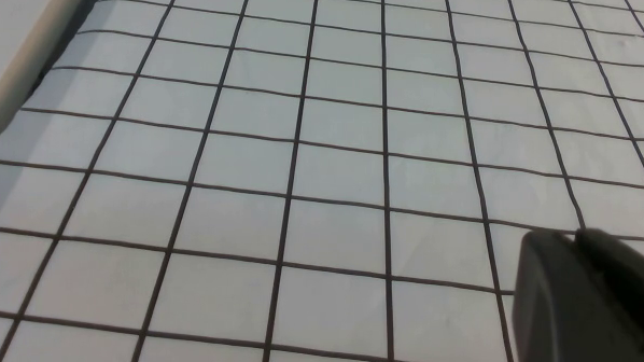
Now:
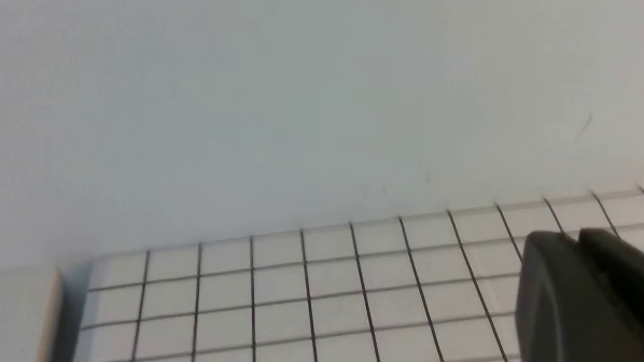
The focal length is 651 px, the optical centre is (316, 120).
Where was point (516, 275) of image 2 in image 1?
[620, 3]
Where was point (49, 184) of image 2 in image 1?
out of view
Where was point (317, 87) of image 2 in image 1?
out of view
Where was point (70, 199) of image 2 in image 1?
out of view
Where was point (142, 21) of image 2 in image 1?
out of view
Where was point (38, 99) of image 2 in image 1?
out of view
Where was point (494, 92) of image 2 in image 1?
out of view
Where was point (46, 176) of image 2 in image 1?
out of view
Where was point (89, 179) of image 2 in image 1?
out of view
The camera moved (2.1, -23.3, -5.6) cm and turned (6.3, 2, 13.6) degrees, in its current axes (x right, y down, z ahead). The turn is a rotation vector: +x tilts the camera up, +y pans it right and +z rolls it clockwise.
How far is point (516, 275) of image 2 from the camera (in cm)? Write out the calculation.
Match in image 1: (620, 3)
Lens distortion: small
Without the rotation = (620, 3) rotated by (-6.3, -2, -13.6) degrees = (561, 13)
Parallax in y = 13 - 275 = -262 px
Pixels from centre = 13 - 120 = -107 px
Depth = (focal length * move down - pixels from centre * move ahead) / parallax = (651 * (-23.3) - (-107) * (-5.6)) / (-262) = (-15168.3 - 599.2) / (-262) = -15767.5 / (-262) = 60.2 cm
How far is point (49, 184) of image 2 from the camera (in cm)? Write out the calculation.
Match in image 1: out of view, so can't triangulate
Estimated depth ≈ 58.3 cm
